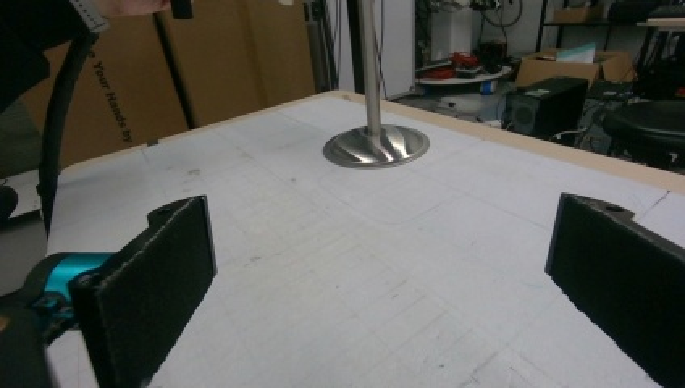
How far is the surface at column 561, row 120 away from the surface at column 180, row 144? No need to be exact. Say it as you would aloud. One hundred sixty-seven centimetres.
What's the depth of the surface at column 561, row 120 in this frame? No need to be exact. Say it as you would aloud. One hundred sixty-two centimetres.
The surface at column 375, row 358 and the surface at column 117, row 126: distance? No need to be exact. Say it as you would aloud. One hundred eighty-six centimetres.
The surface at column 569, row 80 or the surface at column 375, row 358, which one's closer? The surface at column 375, row 358.
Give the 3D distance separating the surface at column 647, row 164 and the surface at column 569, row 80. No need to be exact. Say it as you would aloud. Eighty-eight centimetres.
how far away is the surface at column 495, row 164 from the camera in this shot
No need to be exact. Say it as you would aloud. Forty-one centimetres.
